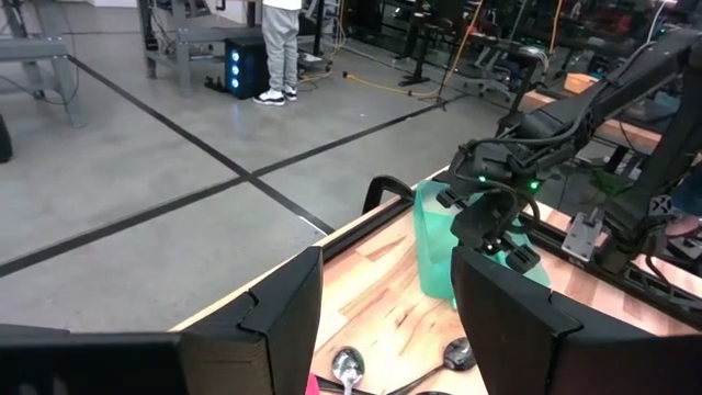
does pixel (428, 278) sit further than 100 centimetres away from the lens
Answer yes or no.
No

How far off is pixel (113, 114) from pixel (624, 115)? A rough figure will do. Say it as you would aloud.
Three hundred twenty centimetres

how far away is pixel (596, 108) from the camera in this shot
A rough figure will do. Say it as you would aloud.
Forty-five centimetres

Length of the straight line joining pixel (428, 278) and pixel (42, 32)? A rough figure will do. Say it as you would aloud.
Two hundred sixty-seven centimetres

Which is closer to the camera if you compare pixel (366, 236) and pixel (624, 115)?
Pixel (366, 236)

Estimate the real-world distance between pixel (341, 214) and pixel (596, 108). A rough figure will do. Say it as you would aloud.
One hundred sixty-nine centimetres

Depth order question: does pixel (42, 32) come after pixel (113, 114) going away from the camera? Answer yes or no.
No

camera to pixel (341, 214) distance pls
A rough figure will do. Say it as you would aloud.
Two hundred nine centimetres

